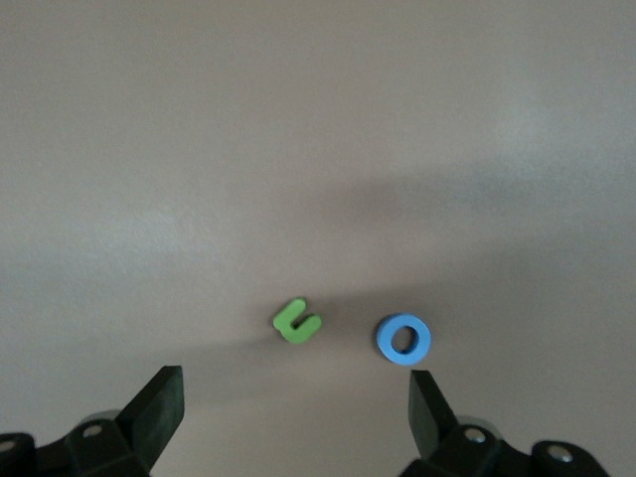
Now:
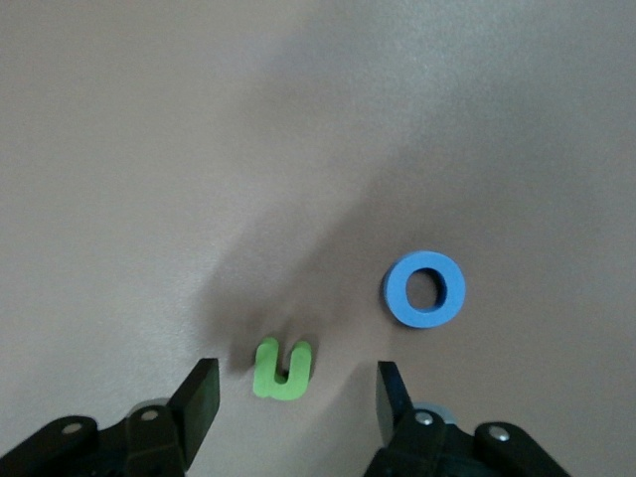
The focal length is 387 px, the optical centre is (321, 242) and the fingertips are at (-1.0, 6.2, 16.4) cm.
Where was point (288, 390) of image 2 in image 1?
[296, 336]
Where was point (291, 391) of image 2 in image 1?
[298, 337]
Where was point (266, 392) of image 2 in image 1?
[282, 327]
